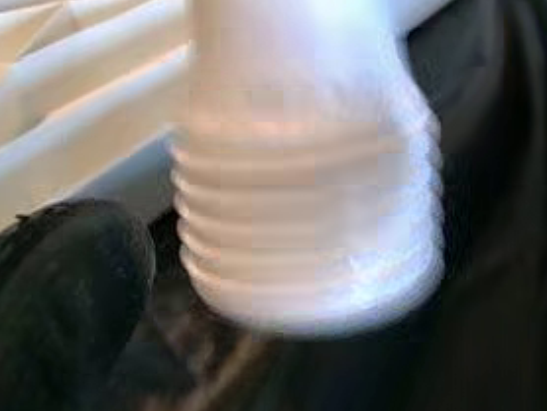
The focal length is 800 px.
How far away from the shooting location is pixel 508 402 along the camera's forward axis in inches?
7.88

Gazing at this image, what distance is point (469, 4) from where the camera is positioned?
0.47 meters

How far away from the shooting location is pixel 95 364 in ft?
0.28

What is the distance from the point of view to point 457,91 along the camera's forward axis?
35.9 cm
